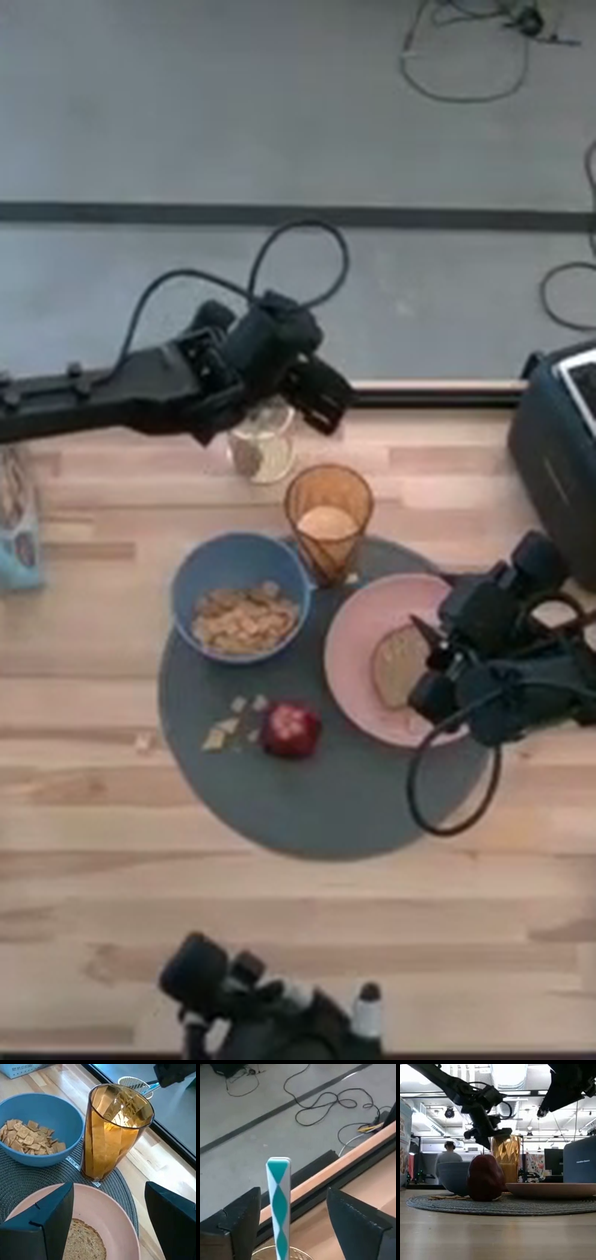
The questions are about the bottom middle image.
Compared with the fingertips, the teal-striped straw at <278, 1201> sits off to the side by 0.4 inches to the left.
